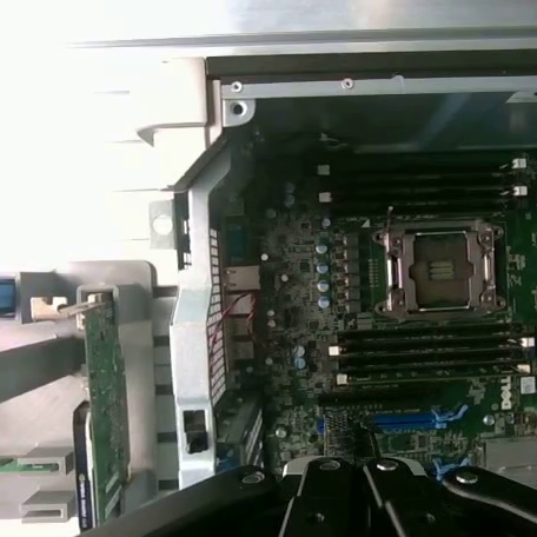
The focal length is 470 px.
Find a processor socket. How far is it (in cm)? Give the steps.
Location: (441, 262)
Edge pixels: (387, 273), (494, 268)
Apparent size = sqrt((494 - 387)^2 + (273 - 268)^2) = 107 px
Actual size ≈ 8.4 cm
Distance = focal length * actual size / apparent size = 470 * 8.4 / 107 = 36.9 cm
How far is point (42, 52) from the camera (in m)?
0.363
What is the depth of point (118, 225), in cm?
37.2
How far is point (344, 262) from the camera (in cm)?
35.7
